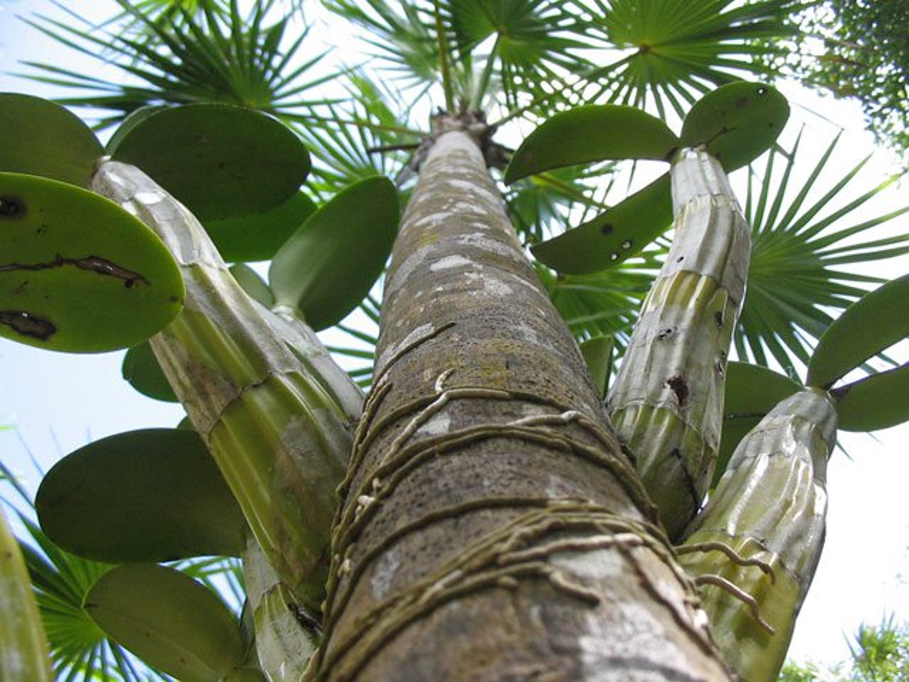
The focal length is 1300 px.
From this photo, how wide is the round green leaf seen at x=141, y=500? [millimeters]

My estimate is 50 mm.

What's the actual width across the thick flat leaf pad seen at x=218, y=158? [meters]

It's about 0.051 m across.

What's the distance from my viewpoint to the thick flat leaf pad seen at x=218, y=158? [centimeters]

57.3 cm or so.

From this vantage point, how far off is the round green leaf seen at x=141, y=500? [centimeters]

Somewhere near 49.1 cm.

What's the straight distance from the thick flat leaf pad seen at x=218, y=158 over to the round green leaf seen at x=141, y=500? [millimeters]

The distance is about 163 mm.

